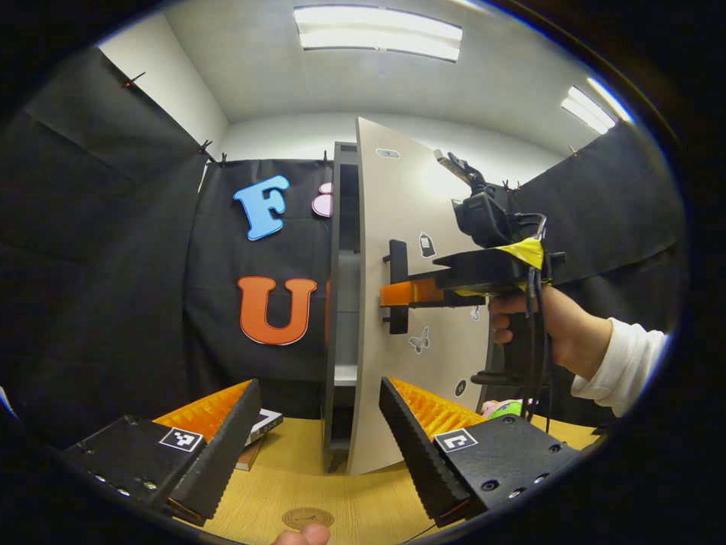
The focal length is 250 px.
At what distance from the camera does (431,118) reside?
1.746 m

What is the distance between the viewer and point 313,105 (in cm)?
168.9

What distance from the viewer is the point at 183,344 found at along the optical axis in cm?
73.6

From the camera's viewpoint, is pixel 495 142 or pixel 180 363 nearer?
pixel 180 363

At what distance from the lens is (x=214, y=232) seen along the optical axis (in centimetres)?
89.5

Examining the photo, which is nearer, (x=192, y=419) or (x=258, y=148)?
(x=192, y=419)

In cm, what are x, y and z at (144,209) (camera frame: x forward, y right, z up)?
(59.8, -79.7, 27.8)

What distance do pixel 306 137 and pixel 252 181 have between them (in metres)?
0.965

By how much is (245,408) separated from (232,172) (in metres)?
1.302

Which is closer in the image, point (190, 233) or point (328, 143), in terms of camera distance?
point (190, 233)

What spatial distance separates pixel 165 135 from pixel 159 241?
1.864 ft

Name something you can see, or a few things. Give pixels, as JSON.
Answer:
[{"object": "wooden table", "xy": [292, 470]}, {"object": "cabinet door", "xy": [407, 363]}, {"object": "coaster", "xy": [307, 518]}]

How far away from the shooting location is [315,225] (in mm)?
1013

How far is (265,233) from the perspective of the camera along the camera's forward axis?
3.133ft

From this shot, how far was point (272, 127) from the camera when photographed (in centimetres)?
164.8

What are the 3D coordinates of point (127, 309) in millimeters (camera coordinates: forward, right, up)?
(513, -773, -142)

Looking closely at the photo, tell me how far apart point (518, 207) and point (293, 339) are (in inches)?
59.39

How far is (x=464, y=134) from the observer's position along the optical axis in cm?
168.2
